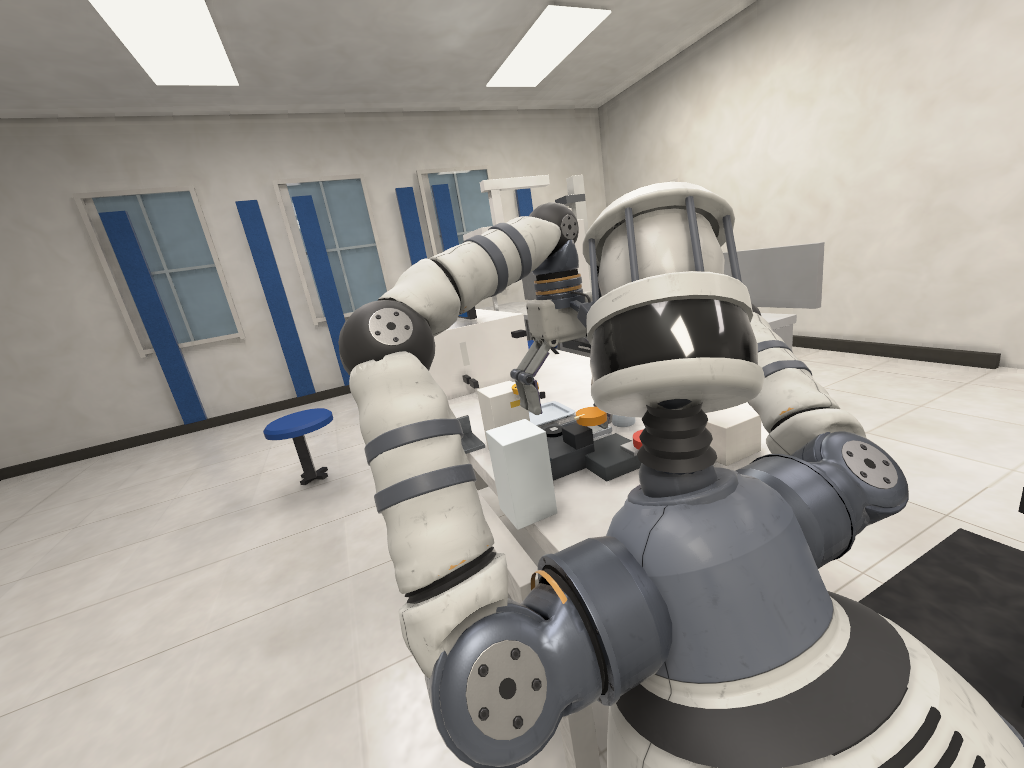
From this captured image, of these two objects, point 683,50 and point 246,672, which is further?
point 683,50

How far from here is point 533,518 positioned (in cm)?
80.5

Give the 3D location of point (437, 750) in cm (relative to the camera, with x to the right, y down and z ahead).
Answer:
(-21.7, 106.9, 120.6)

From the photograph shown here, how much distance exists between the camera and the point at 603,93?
18.835ft

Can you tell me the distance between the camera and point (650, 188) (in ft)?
1.213

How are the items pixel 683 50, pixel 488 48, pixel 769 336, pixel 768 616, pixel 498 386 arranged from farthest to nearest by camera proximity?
pixel 683 50 > pixel 488 48 > pixel 498 386 > pixel 769 336 > pixel 768 616

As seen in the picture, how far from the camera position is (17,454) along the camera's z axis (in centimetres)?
439.8

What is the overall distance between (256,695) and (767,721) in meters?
1.820

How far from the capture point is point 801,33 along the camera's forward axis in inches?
146.73

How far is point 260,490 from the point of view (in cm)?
307.3

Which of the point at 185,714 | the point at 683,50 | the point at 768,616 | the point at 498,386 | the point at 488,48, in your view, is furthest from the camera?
the point at 683,50

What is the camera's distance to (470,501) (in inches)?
13.44

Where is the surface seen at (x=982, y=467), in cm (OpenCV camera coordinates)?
(231.9, 41.2, 203.7)

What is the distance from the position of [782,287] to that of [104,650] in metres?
3.998

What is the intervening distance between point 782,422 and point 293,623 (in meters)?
2.028

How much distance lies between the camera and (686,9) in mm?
3943

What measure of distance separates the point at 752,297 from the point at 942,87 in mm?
2194

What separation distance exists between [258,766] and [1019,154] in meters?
5.219

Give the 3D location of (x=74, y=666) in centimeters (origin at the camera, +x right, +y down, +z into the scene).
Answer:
(-182.7, 118.0, 172.6)

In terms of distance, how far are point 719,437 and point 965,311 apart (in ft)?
12.875

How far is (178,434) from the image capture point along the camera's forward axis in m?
4.819

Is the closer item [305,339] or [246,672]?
[246,672]

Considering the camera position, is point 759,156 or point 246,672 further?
point 759,156
